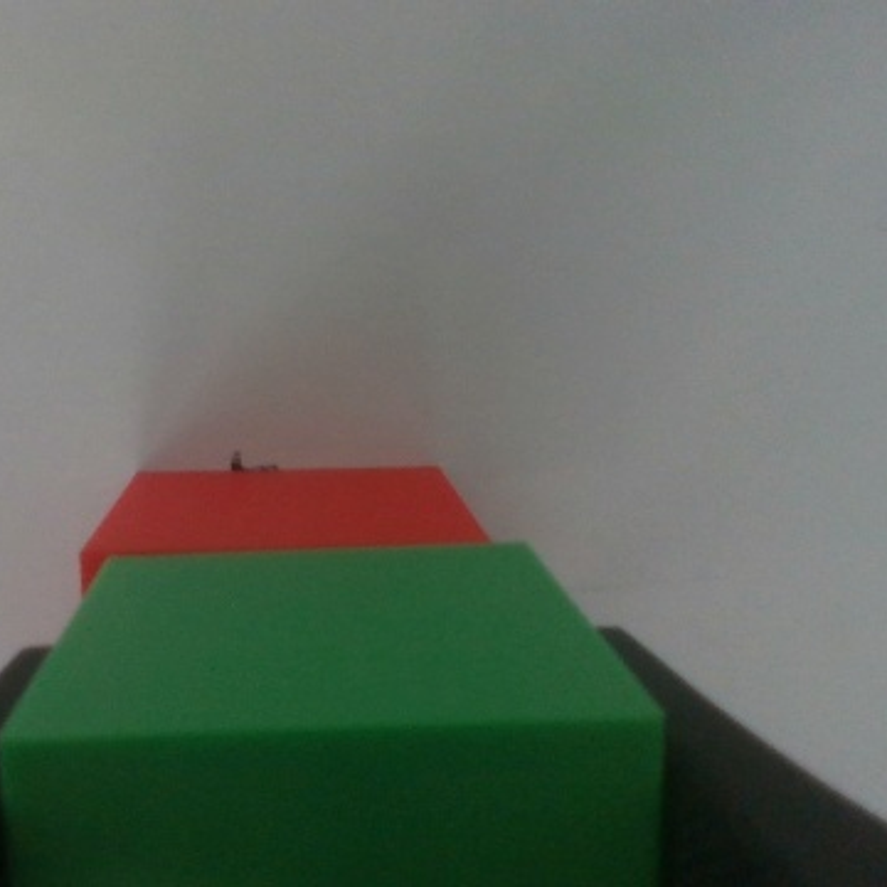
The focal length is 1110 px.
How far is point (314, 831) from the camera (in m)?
0.089
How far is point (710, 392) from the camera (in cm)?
18.0
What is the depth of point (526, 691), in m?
0.097
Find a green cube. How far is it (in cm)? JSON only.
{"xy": [336, 718], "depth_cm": 9.0}
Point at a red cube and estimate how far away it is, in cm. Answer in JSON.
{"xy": [279, 521], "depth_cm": 15.5}
